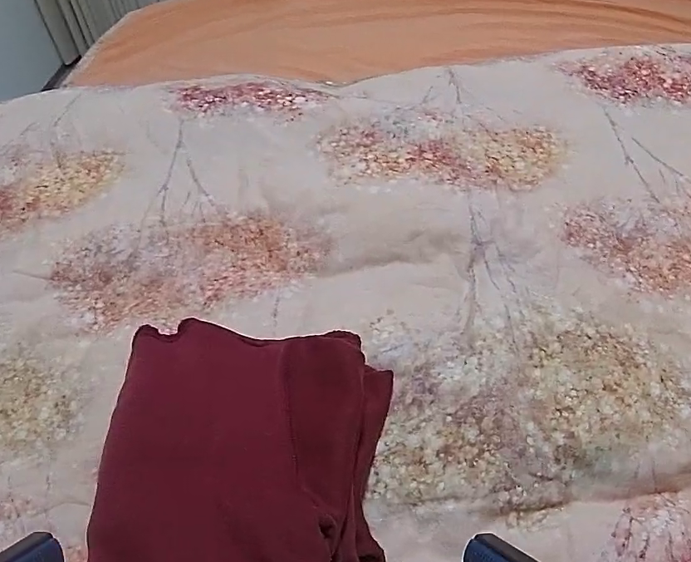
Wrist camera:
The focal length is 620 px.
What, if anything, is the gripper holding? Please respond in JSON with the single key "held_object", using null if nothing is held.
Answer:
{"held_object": null}
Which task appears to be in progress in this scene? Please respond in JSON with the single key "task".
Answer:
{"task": "handling or folding laundry on a bed"}
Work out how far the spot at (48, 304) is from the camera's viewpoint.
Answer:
620 millimeters.
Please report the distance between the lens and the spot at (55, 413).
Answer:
527 millimeters.
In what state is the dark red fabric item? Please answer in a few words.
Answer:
Folded, lying flat
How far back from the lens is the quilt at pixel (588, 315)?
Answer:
535 millimeters.
